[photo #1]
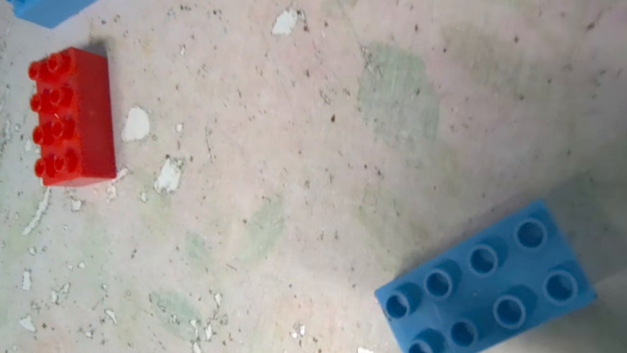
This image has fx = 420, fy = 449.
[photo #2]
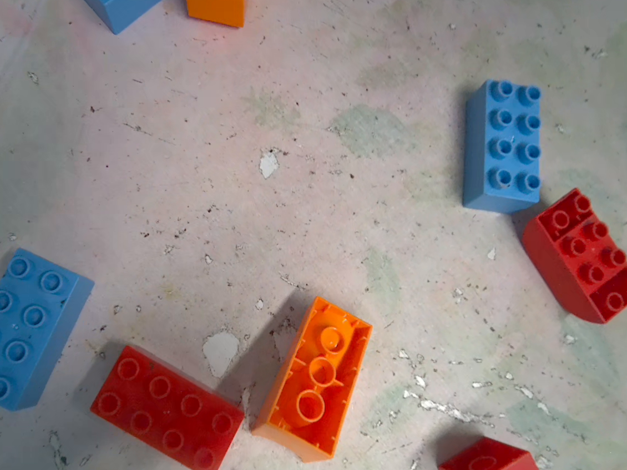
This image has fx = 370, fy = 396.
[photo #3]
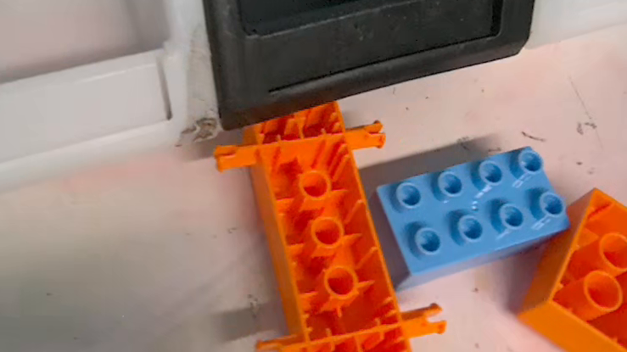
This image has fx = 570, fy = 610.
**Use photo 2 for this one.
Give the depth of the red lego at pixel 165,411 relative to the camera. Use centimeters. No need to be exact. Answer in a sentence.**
The camera is 17 centimetres from the red lego at pixel 165,411.

